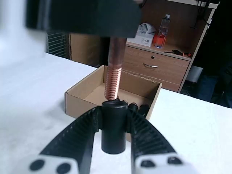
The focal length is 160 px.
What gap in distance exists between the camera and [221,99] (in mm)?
1186

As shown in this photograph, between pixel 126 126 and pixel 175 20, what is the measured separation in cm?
130.2

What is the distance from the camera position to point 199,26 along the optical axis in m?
1.118

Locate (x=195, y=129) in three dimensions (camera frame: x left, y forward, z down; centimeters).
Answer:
(-15.5, 33.4, 8.7)

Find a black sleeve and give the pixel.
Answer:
(113,139)

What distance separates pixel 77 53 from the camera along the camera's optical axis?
1.253 meters

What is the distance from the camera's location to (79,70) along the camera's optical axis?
1.569 ft

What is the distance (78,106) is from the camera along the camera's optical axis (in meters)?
0.290

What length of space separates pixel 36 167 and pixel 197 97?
4.527 feet

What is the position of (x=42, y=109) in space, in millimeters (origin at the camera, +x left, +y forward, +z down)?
(146, 313, 43)

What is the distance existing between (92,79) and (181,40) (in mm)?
1126

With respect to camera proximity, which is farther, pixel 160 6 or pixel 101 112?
pixel 160 6

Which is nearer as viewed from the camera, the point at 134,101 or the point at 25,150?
the point at 25,150

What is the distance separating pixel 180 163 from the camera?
73mm

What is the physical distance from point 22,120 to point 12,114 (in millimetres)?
25

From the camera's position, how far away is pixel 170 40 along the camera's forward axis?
4.312 ft

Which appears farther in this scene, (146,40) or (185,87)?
(185,87)

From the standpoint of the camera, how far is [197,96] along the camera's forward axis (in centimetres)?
127.7
